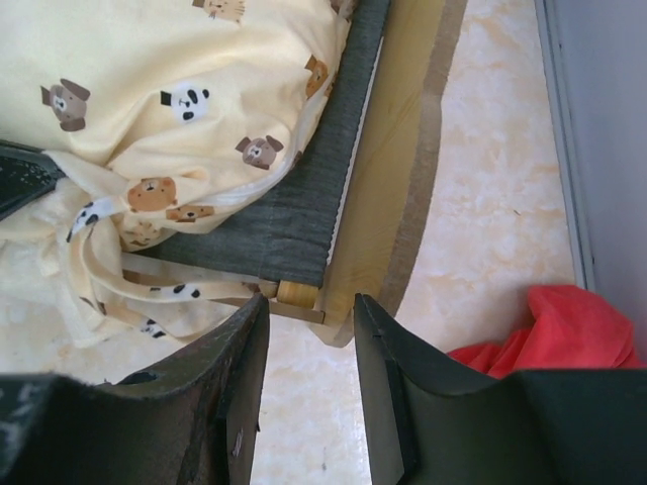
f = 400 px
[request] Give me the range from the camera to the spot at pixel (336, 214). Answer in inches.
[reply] Roughly 13.2 in from the viewpoint.
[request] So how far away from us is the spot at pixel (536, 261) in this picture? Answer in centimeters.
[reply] The spot at pixel (536, 261) sits about 42.5 cm away.
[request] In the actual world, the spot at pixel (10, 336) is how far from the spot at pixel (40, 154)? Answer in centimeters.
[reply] It's about 22.6 cm.
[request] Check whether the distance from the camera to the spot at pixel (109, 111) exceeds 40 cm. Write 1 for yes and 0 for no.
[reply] 0
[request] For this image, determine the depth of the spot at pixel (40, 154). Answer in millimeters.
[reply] 229 mm, roughly.
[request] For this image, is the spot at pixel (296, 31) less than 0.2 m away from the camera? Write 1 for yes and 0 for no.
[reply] 0
